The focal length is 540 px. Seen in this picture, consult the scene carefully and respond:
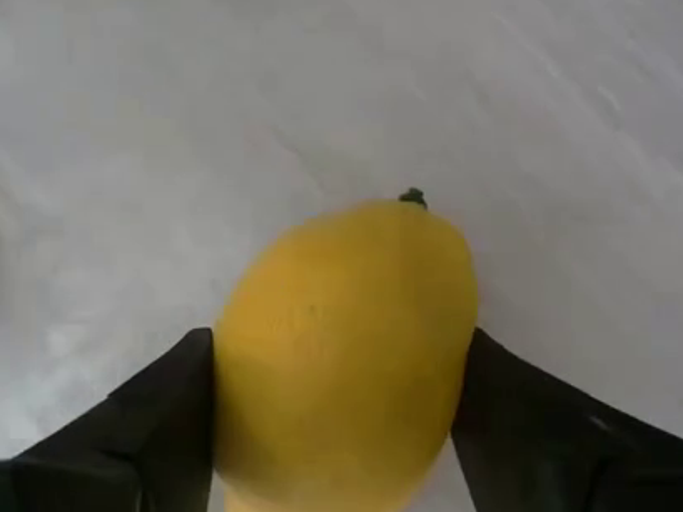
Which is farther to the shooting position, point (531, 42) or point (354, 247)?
point (531, 42)

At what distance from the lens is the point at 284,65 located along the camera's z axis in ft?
0.544

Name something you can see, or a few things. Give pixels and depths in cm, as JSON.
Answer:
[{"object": "round yellow toy lemon", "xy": [344, 359], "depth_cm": 8.2}]

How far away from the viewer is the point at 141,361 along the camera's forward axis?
140mm

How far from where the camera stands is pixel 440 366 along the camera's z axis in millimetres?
89

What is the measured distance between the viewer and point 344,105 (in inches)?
6.46

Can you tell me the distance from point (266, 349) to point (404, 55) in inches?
4.66

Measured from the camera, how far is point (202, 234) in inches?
5.92

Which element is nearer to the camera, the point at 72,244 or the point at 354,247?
the point at 354,247

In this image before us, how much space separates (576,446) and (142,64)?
15.5 centimetres

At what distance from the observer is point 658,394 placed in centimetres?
14.9

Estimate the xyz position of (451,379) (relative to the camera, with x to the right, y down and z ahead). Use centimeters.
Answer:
(1.8, 2.1, 9.2)

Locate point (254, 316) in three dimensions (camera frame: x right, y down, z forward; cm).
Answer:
(-1.5, 1.0, 8.9)

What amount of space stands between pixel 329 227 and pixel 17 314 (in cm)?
10.0

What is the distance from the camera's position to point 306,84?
0.165 meters

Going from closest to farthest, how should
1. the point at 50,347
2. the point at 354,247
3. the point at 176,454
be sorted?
the point at 176,454
the point at 354,247
the point at 50,347

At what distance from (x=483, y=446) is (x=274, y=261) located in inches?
1.81

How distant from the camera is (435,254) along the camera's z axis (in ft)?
0.314
